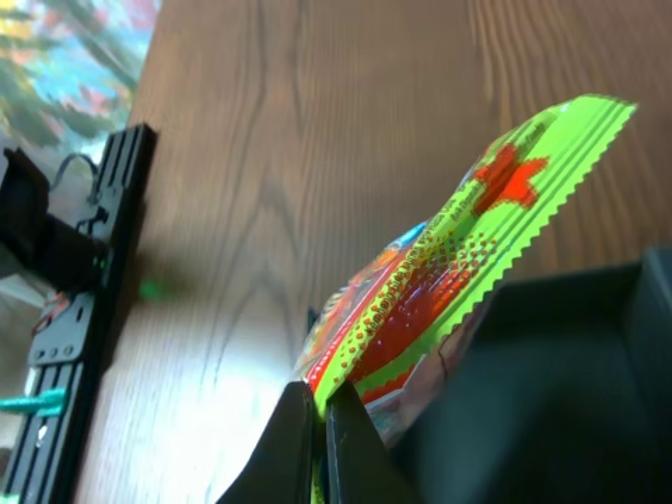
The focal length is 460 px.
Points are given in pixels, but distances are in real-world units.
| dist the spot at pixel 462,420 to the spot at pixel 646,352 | 11.0 cm |
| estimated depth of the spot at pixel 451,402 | 30.1 cm |
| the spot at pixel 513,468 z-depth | 27.3 cm |
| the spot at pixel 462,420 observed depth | 29.4 cm |
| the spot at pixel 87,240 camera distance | 44.5 cm |
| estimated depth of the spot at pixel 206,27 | 65.0 cm |
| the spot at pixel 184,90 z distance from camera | 59.5 cm |
